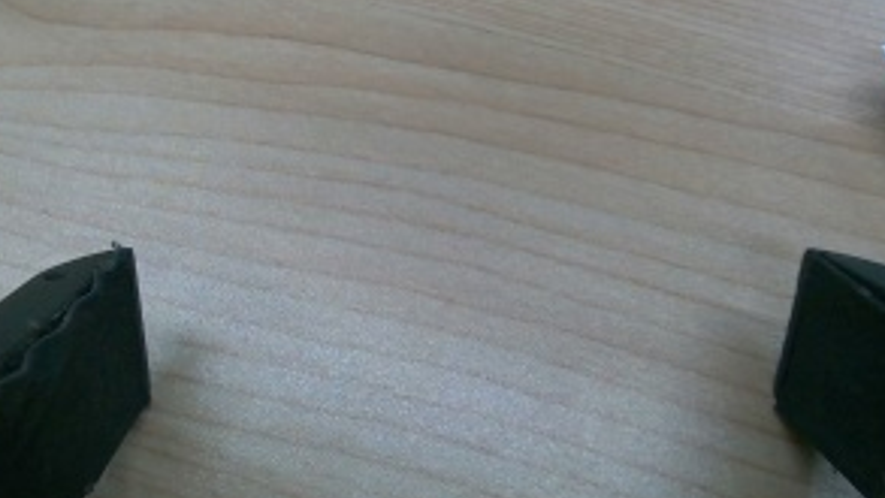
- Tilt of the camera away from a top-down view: 25 deg
